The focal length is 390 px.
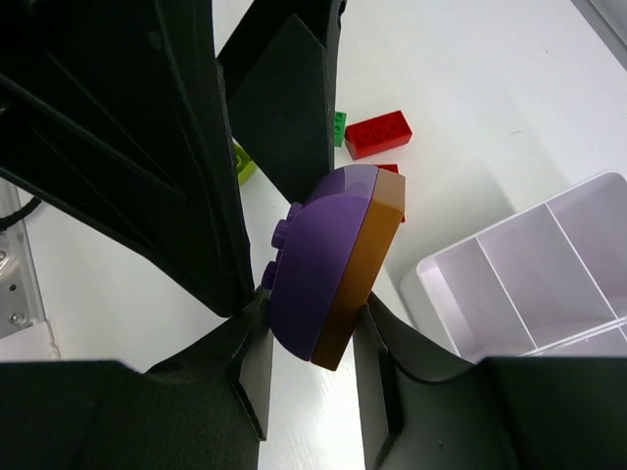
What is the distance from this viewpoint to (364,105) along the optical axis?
435 mm

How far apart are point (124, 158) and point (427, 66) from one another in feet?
1.46

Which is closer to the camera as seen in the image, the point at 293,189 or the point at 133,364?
the point at 293,189

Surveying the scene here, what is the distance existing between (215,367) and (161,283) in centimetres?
32.2

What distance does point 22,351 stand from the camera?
0.34 meters

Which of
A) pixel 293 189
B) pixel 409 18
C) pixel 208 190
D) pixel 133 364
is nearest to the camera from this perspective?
pixel 208 190

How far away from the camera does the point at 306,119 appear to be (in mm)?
146

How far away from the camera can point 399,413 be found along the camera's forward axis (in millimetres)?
65

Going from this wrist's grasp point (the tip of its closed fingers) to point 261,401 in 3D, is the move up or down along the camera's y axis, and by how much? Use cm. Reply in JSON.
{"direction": "down", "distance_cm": 2.4}

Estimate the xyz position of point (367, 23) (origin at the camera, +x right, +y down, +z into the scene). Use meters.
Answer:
(0.058, -0.267, 0.472)

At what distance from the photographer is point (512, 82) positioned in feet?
1.49

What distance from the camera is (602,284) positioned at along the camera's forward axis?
318 millimetres

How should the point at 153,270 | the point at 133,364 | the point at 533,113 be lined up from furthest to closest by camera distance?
1. the point at 533,113
2. the point at 153,270
3. the point at 133,364

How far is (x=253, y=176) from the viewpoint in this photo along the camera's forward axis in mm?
403

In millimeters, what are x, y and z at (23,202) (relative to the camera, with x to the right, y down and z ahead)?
(-299, -38, 383)

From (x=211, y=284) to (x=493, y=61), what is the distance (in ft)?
1.59

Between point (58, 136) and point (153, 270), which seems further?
point (153, 270)

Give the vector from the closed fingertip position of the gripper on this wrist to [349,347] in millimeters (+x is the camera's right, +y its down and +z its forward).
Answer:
(29, 77, 205)

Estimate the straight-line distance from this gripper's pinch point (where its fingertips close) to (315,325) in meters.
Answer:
0.03

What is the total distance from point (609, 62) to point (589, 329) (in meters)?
0.39

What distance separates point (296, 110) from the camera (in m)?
0.14

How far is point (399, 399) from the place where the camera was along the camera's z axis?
0.214 feet

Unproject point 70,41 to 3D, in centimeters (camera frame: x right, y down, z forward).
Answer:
(-5.3, -4.2, 8.1)

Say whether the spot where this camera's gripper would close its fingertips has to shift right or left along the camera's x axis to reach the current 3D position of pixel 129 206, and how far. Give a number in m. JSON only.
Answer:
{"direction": "left", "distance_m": 0.046}

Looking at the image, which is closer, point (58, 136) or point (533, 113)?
point (58, 136)
